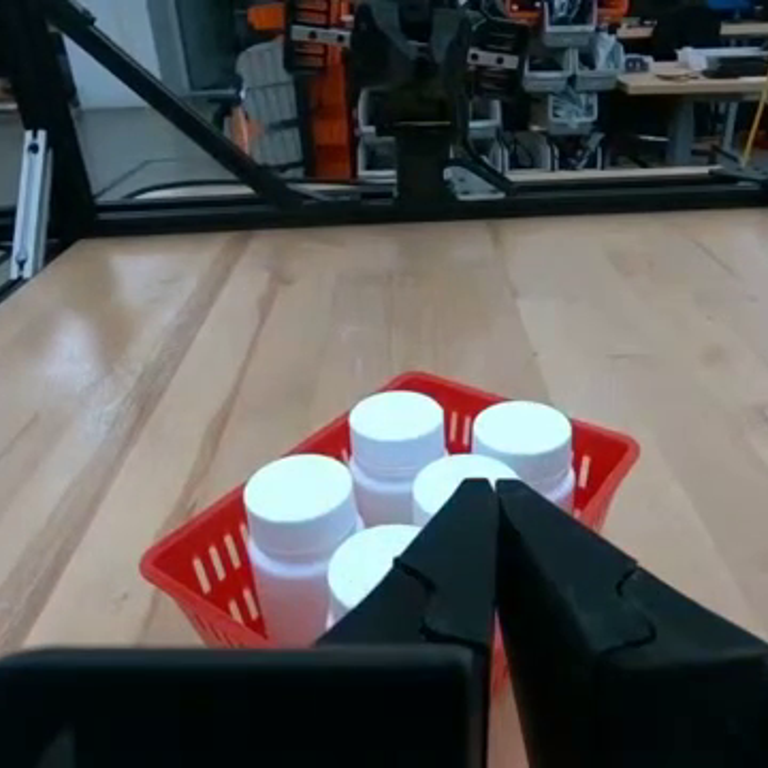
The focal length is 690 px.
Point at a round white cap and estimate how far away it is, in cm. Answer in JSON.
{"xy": [297, 493], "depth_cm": 22.3}
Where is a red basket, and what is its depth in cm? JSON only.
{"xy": [193, 566], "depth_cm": 23.5}
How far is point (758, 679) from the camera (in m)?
0.036
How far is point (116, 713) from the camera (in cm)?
3.5
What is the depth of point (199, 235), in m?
0.708
